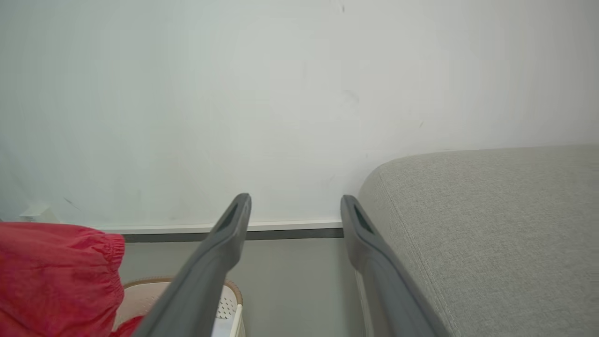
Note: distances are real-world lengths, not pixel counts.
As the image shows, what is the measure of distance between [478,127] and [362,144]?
277mm

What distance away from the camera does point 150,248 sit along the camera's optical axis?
759mm

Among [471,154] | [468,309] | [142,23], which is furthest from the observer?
[142,23]

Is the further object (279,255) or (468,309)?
(279,255)

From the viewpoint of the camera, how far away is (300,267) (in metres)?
0.650

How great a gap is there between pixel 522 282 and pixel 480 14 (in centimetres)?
49.9

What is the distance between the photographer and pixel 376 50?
1.498 ft

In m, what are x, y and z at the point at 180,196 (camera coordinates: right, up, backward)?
(-0.350, -0.031, -0.681)

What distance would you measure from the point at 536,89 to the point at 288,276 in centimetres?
74.7

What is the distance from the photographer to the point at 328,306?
1.786ft

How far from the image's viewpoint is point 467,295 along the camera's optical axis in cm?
19.9

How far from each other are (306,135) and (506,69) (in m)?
0.454

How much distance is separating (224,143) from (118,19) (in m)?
0.330

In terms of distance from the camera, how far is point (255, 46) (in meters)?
0.466

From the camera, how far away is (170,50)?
0.477 m

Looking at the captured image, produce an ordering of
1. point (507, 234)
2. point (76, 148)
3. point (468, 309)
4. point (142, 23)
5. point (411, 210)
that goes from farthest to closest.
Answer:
point (76, 148) > point (142, 23) > point (411, 210) > point (507, 234) > point (468, 309)

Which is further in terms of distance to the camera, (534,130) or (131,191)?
(131,191)

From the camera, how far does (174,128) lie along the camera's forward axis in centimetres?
56.9

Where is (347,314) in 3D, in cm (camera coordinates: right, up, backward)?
(11.8, -30.1, -52.5)

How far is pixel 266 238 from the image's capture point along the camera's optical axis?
74.7 centimetres

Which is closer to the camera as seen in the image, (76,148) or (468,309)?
(468,309)

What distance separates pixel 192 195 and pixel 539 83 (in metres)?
0.915

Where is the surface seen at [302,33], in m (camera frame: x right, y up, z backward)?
(0.011, 0.308, -0.449)
